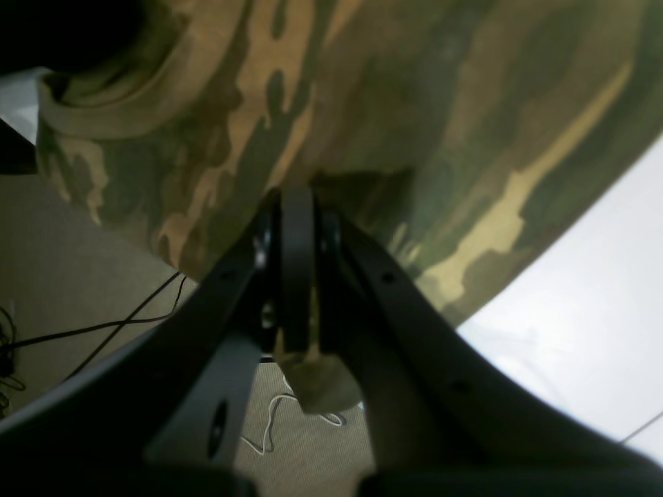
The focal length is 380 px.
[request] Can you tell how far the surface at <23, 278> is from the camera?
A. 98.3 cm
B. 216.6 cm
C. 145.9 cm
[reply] C.
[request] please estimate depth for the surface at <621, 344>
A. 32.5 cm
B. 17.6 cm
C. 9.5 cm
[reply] B.
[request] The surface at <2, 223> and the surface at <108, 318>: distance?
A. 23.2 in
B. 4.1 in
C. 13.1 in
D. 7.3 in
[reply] A.
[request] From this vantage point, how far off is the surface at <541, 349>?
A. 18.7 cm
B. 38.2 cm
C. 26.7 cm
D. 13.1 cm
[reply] A.
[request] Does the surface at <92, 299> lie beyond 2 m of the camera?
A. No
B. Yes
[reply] A.
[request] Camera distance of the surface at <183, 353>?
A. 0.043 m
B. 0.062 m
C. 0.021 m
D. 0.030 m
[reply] B.
